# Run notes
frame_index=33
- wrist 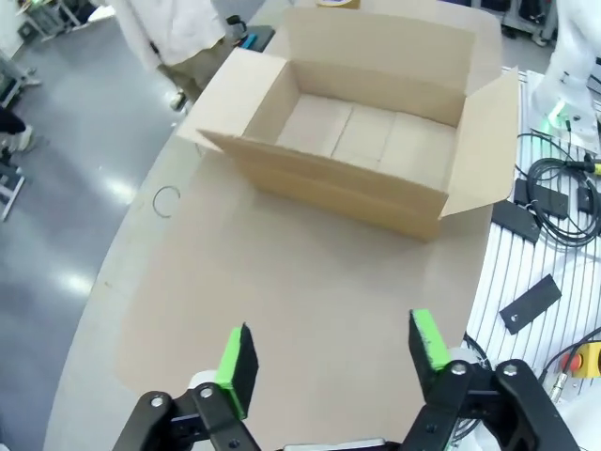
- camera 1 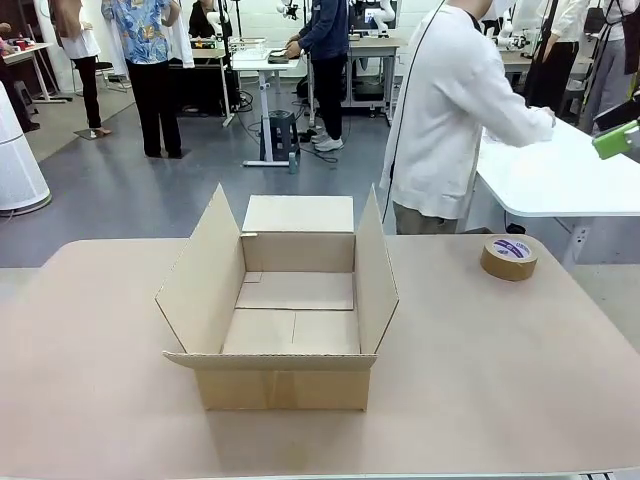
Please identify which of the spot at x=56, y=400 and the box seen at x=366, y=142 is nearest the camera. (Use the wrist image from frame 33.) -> In the comparison between the spot at x=56, y=400 and the box seen at x=366, y=142, the closer to the camera is the box seen at x=366, y=142.
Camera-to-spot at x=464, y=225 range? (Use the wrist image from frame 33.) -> The camera sees the spot at x=464, y=225 at a depth of 54.3 cm.
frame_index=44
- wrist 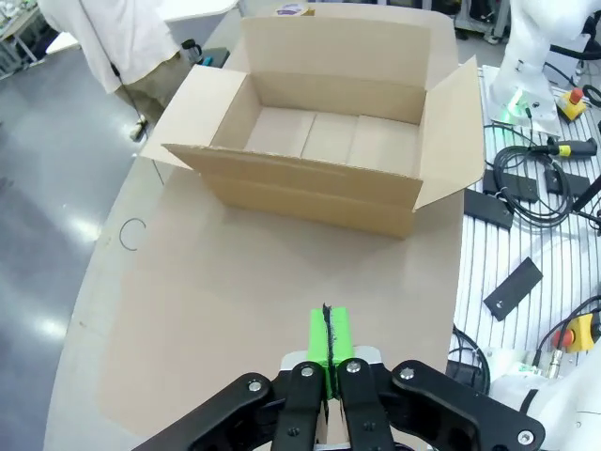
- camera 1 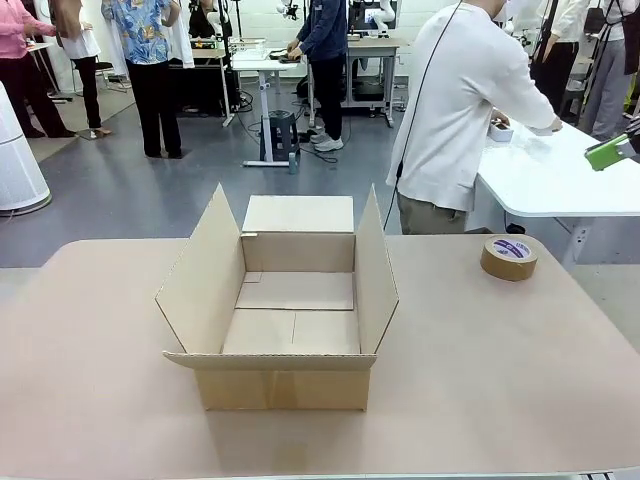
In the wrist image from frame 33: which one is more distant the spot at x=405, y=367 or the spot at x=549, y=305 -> Between the spot at x=405, y=367 and the spot at x=549, y=305, the object deeper in the scene is the spot at x=549, y=305.
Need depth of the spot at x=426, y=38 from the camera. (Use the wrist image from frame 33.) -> Judging by eye, the spot at x=426, y=38 is 48.1 cm from the camera.
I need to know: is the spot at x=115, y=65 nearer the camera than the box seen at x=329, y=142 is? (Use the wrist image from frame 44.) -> No
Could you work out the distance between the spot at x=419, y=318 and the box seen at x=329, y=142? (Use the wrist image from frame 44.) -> The direct distance between the spot at x=419, y=318 and the box seen at x=329, y=142 works out to 37.6 cm.
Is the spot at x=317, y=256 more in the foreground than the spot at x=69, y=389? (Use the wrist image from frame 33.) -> Yes
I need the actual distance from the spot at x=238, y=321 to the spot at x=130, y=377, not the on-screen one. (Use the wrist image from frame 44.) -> The vector from the spot at x=238, y=321 to the spot at x=130, y=377 has a length of 24.2 cm.
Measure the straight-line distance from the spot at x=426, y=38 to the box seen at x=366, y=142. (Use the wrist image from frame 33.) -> The Euclidean distance from the spot at x=426, y=38 to the box seen at x=366, y=142 measures 23.4 cm.
